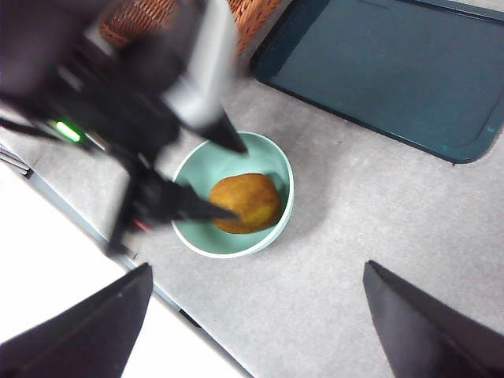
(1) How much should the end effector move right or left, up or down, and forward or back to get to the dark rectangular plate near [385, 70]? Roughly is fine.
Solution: 5 inches right, 2 inches up, 11 inches forward
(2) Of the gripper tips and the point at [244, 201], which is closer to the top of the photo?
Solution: the point at [244, 201]
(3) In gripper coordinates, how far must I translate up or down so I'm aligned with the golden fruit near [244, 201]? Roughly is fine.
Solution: 2 inches down
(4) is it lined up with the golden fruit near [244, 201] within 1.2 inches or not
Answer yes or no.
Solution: no
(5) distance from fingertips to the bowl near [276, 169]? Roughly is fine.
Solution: 9 inches
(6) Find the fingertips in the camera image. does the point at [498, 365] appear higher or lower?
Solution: lower
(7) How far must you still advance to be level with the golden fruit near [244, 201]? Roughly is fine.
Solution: 7 inches
